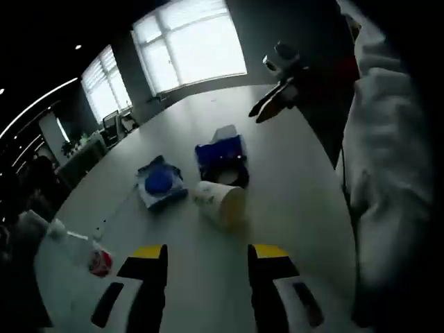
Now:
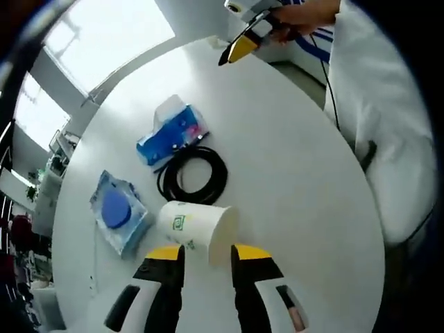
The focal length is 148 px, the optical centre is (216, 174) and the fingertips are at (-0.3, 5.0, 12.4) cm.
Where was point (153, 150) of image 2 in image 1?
[206, 155]
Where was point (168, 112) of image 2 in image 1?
[225, 134]
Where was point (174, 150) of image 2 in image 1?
[220, 159]
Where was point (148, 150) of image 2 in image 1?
[202, 153]
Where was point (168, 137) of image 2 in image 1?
[219, 149]
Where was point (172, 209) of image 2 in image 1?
[203, 184]
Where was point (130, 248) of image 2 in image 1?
[159, 204]
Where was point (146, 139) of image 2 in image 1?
[204, 145]
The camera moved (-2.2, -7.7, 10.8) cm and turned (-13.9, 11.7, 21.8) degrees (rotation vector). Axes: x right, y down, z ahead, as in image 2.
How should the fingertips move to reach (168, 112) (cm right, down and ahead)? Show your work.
In image 1: (225, 134)
Lens distortion: too large to triangulate
Depth ≈ 25.5 cm
Right of the camera ≈ -9.1 cm
Down from the camera ≈ -11.9 cm
Offset = (right, down, depth) - fingertips = (-9.1, -11.9, 25.5) - (-0.3, 5.0, 12.4) = (-8.8, -16.9, 13.1) cm
Is that point where the fingertips would close? no
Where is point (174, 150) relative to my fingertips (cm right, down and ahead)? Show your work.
In image 1: (220, 159)
Lens distortion: small
With the camera's turn undone = (220, 159) rotated by (13.9, -11.7, -21.8) degrees = (176, 127)
Shift in y = 127 - 150 = -23 px
Pixels from centre = 127 - 174 = -47 px
Depth = (focal length * move down - pixels from centre * move ahead) / shift = (148 * (-7.7) - (-47) * 10.8) / (-23) = (-1139.6 - (-507.6)) / (-23) = -632 / (-23) = 27.5 cm
Right of the camera ≈ -8.1 cm
Down from the camera ≈ -4.7 cm
Offset = (right, down, depth) - fingertips = (-8.1, -4.7, 27.5) - (-0.3, 5.0, 12.4) = (-7.8, -9.7, 15.1) cm
Is that point where the fingertips would close? no
